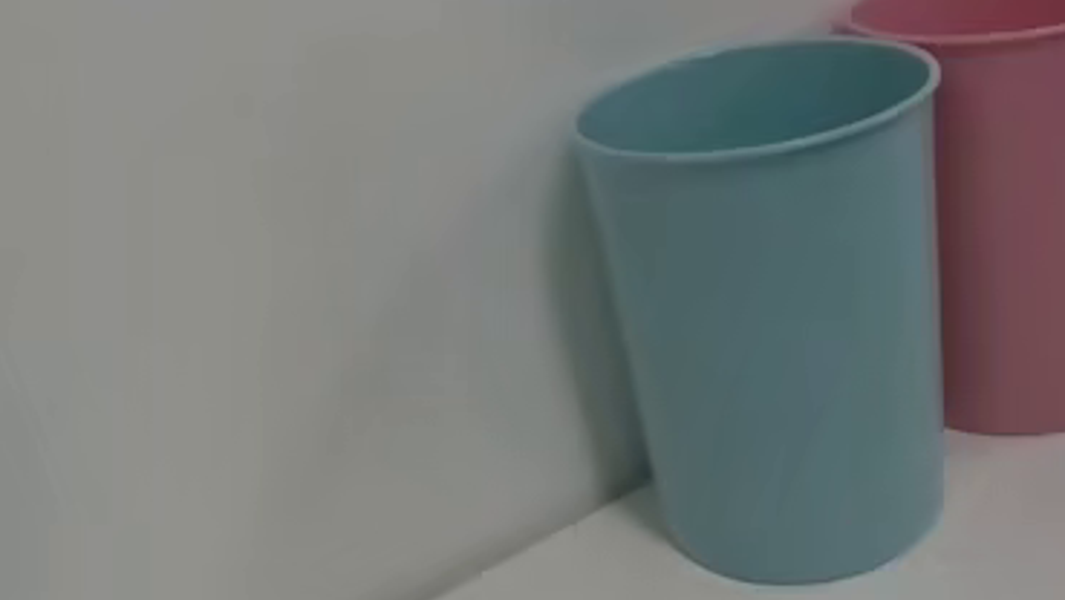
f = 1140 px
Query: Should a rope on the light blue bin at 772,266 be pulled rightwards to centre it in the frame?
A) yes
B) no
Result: B) no
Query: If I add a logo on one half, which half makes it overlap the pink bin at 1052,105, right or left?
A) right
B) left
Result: A) right
